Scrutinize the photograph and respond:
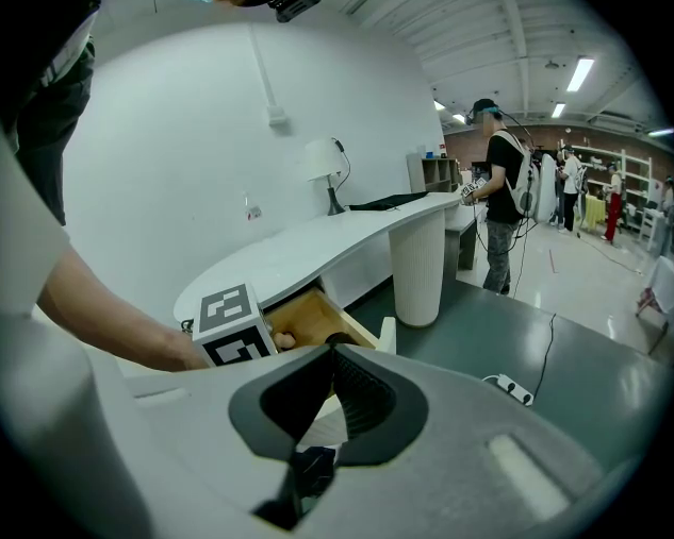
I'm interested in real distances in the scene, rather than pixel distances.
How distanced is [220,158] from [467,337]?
5.032ft

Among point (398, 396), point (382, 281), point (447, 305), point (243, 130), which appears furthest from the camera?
point (382, 281)

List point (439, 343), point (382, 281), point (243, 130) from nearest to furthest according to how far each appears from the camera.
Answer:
1. point (243, 130)
2. point (439, 343)
3. point (382, 281)

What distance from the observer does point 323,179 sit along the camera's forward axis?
0.804 meters

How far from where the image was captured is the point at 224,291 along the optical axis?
14.6cm

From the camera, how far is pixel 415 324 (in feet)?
2.939

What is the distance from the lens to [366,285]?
1208 millimetres

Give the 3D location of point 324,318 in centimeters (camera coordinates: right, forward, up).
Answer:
(-3.9, 48.7, -15.2)

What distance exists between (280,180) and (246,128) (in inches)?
11.96

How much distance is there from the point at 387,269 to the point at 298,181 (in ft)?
3.059

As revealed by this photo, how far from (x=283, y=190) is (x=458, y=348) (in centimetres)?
122.5

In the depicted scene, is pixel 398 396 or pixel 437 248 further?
pixel 437 248

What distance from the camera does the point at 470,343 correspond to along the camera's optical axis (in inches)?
27.54

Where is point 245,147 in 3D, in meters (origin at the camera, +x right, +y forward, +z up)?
(-0.410, 0.560, 0.553)

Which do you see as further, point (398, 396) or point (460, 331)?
point (460, 331)

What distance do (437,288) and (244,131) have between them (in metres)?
1.228

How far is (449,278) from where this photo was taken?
1.196 m

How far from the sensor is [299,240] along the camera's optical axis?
1.629 feet

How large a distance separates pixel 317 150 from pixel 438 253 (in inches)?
28.02

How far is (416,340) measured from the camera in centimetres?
84.1

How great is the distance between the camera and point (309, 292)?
0.459 m

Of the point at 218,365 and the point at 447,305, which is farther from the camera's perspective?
the point at 447,305

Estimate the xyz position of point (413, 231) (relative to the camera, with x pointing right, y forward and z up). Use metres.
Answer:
(0.327, 0.643, 0.163)
